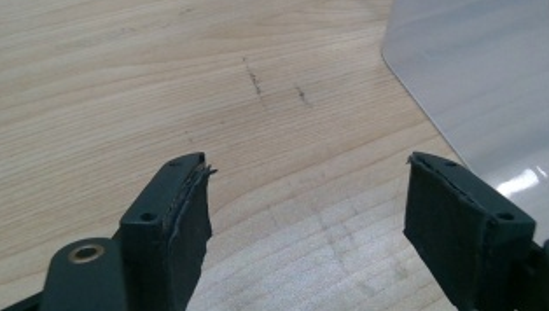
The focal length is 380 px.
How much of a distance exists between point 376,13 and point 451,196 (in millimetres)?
189

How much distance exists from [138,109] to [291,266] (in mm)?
116

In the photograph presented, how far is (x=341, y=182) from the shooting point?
0.583ft

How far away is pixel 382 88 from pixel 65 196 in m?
0.169

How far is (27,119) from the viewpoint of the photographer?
0.652 ft

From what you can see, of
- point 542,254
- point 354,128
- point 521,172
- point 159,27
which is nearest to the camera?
point 542,254

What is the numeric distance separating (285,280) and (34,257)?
0.108 m

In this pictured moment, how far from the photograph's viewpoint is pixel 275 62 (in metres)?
0.219

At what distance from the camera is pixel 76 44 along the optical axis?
229mm

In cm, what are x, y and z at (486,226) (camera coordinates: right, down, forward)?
(4.0, 1.3, 7.2)

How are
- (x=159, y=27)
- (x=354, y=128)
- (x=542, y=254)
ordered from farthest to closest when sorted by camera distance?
(x=159, y=27) > (x=354, y=128) > (x=542, y=254)

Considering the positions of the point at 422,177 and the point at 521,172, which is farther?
the point at 521,172

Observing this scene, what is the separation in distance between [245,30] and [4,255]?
17.2 centimetres

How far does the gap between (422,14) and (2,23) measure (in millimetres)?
251

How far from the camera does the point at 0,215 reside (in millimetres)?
170

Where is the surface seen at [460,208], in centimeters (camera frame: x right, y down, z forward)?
(3.9, 1.1, 7.9)

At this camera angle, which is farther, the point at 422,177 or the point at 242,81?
the point at 242,81

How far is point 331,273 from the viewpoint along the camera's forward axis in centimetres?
15.6

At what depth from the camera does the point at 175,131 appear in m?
0.194

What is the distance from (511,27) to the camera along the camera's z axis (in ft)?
0.442

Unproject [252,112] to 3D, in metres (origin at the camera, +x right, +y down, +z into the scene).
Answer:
(-0.012, -0.023, 0.200)

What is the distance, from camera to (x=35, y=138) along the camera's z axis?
0.192 metres
